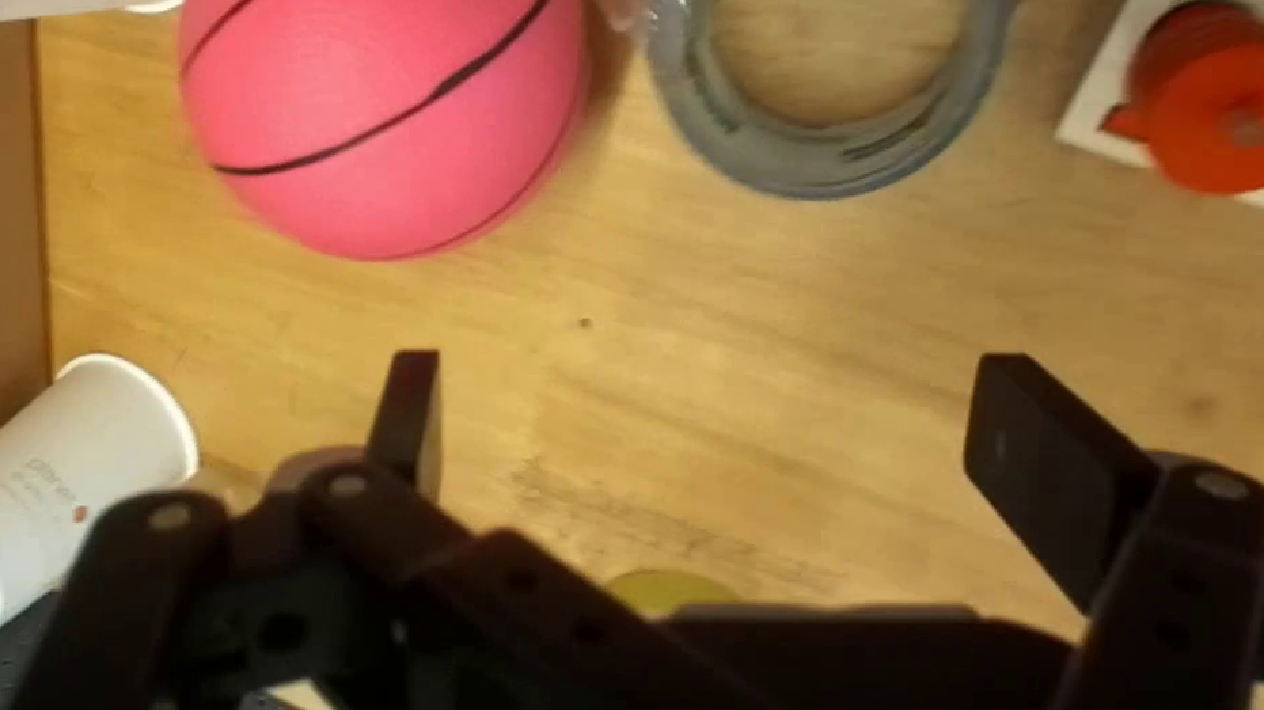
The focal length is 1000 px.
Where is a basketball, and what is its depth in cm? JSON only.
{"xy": [380, 48], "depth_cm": 24.8}
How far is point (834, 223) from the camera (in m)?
0.33
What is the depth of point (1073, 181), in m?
0.29
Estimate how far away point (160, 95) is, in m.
0.41
